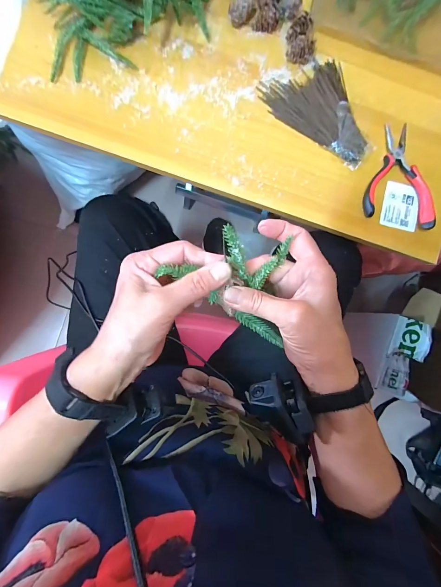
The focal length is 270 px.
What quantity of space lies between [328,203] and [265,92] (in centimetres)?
16.3

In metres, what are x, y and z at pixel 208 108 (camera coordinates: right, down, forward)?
(-0.016, -0.234, 0.347)

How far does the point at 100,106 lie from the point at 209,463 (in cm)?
41.7

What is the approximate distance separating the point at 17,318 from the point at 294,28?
3.034 ft

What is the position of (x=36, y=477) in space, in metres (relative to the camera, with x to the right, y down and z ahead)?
(-0.152, 0.153, 0.228)

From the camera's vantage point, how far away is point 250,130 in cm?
35.1

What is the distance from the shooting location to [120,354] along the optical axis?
0.669ft

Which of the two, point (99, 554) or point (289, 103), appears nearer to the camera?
point (99, 554)

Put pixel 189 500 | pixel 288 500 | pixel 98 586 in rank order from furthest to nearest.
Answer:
1. pixel 288 500
2. pixel 189 500
3. pixel 98 586

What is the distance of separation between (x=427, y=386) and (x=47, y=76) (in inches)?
36.39

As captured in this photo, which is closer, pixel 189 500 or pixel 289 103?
pixel 189 500

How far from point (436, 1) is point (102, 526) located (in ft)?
2.093

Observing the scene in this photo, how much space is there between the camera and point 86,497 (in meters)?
0.217

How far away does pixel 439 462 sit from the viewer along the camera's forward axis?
84.9cm

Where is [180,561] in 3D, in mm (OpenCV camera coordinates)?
(-26, 175, 179)

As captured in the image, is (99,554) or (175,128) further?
(175,128)

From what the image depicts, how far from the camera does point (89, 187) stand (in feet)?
2.345

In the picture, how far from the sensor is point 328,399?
22.7 cm

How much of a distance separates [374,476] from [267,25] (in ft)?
1.688

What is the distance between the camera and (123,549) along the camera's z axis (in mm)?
177

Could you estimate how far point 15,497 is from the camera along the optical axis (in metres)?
0.222

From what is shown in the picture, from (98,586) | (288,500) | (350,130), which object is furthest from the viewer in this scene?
(350,130)

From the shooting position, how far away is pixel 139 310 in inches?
7.84
